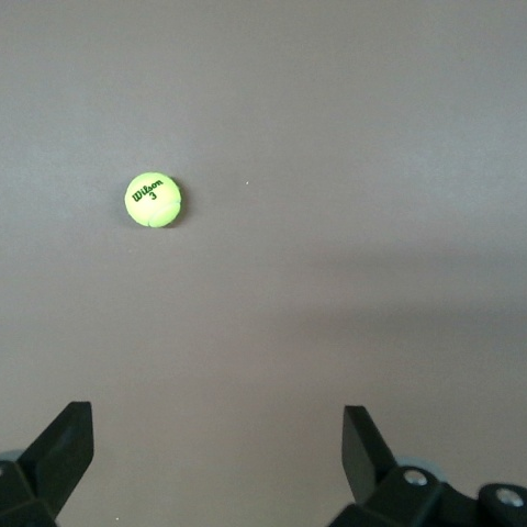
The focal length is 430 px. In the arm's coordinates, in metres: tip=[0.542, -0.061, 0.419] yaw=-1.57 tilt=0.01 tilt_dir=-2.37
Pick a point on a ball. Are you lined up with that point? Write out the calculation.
Ball: pixel (153, 200)
Spot straight below the gripper: (236, 284)
Offset right in the picture ≈ -0.096 m
Offset up in the picture ≈ 0.113 m
Picture right, in the arm's axes = (cos(yaw), sin(yaw)) = (cos(-1.57), sin(-1.57)) = (0.001, -1.000)
Picture up, in the arm's axes = (-sin(yaw), cos(yaw)) = (1.000, 0.001)
Move = offset right * picture right + offset up * picture up = -0.096 * (0.001, -1.000) + 0.113 * (1.000, 0.001) = (0.113, 0.096) m
Target = tip + move = (0.542, -0.061) + (0.113, 0.096) = (0.655, 0.035) m
Length of the move = sqrt(0.113^2 + 0.096^2) = 0.148 m
Lined up (within 0.02 m)? 0.148 >= 0.02, so no
